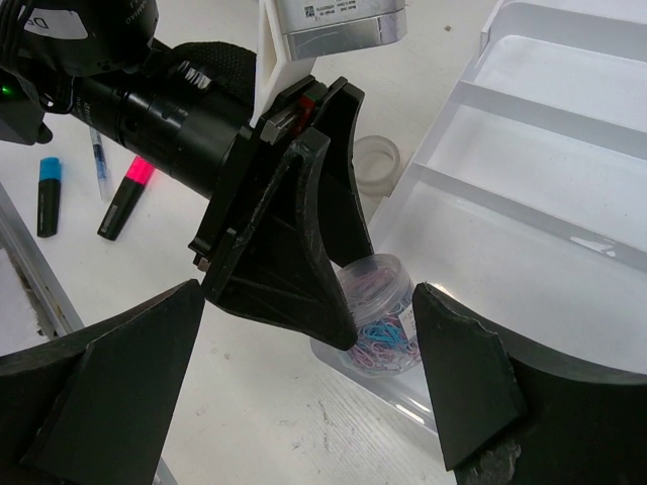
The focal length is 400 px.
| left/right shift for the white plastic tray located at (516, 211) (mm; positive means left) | -155 |
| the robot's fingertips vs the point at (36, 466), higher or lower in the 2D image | higher |
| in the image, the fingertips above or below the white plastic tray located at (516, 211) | below |
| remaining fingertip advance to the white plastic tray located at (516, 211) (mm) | 136 |
